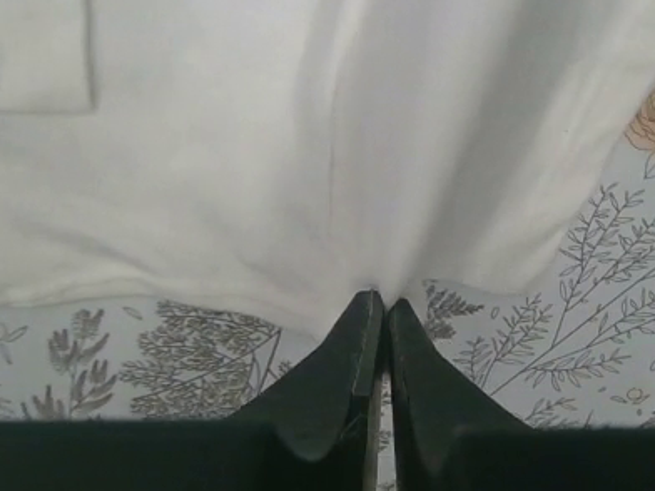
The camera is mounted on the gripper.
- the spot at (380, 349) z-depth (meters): 0.115
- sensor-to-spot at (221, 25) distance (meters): 0.199
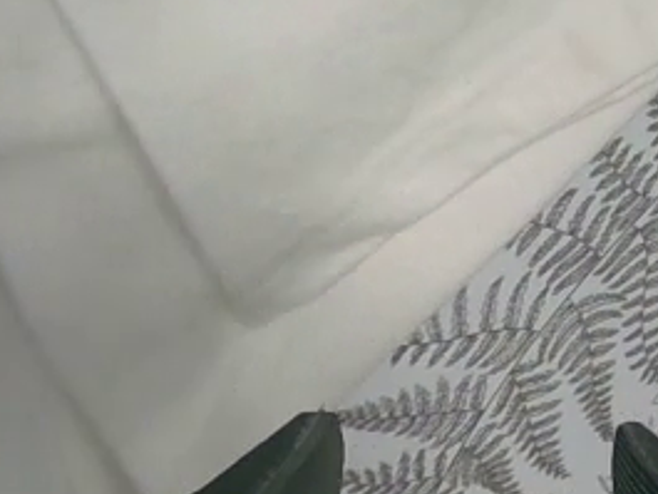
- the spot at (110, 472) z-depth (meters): 0.214
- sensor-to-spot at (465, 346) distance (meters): 0.237
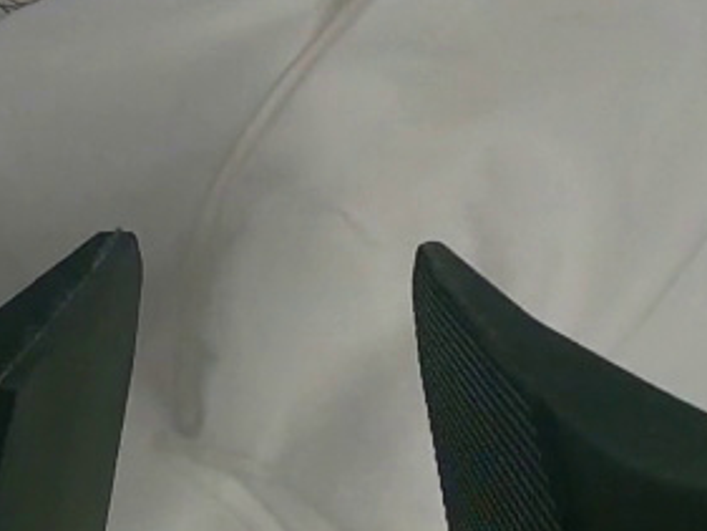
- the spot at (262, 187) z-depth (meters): 0.194
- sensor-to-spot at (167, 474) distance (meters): 0.214
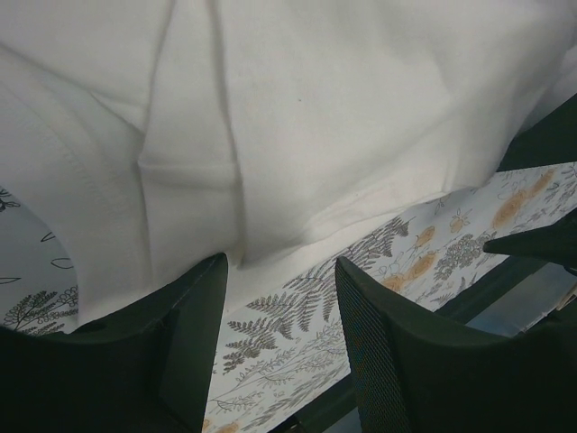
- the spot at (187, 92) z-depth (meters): 0.106
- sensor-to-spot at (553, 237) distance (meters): 0.183
